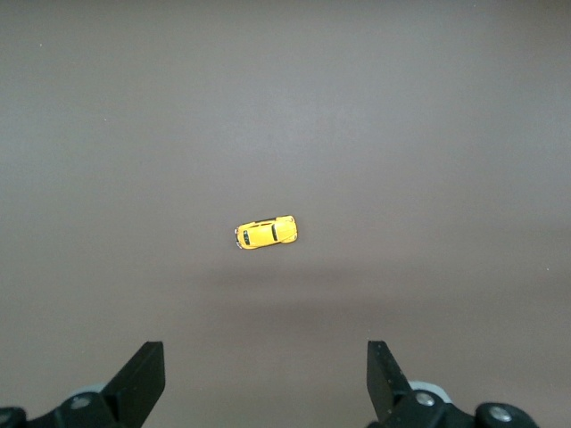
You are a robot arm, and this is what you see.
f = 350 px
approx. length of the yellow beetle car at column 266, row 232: 0.108 m
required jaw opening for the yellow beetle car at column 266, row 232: 0.045 m
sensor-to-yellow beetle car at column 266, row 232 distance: 0.597 m
